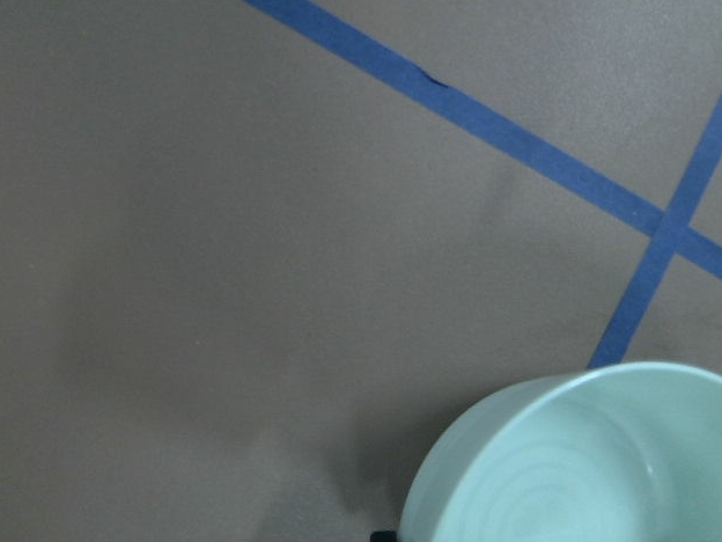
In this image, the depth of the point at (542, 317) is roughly 6.9 in.
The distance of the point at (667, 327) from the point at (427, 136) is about 4.1 in.
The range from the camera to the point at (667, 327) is 7.1 in.
